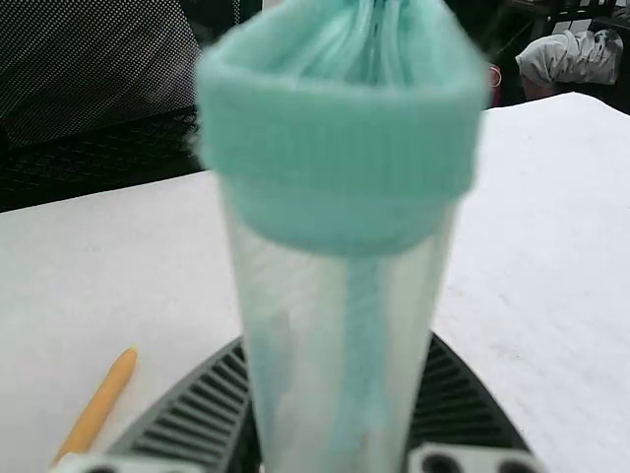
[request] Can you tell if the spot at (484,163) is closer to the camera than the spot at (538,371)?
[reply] Nope
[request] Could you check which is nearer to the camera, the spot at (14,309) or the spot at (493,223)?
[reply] The spot at (14,309)
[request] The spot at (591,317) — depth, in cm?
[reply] Approx. 31.8 cm
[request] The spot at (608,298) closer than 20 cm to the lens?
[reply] Nope
